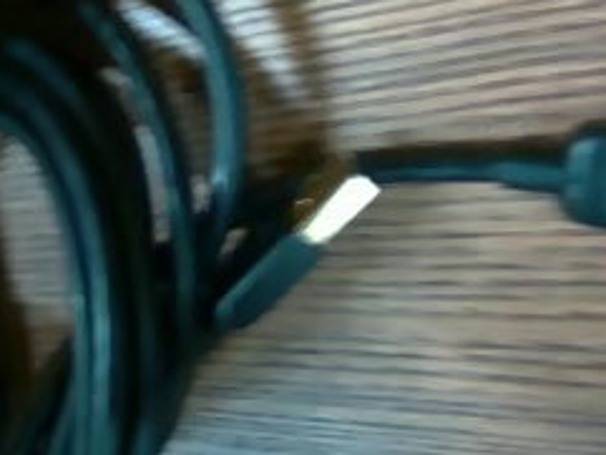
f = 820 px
The distance from the camera to pixel 373,385 is 15 cm.
Judging by eye, pixel 481,84 is 13 cm from the camera.
Pixel 194,272 is at a depth of 13 cm.
Pixel 333,333 appears at a camera distance of 15 cm.
